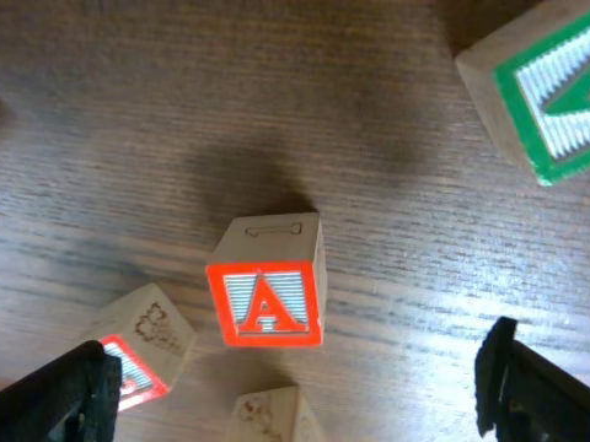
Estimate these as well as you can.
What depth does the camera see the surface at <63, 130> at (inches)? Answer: From the lens, the surface at <63, 130> is about 5.1 inches away.
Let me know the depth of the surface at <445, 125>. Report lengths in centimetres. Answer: In this image, the depth of the surface at <445, 125> is roughly 11.5 centimetres.
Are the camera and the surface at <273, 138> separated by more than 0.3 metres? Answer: no
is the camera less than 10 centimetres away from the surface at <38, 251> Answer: no
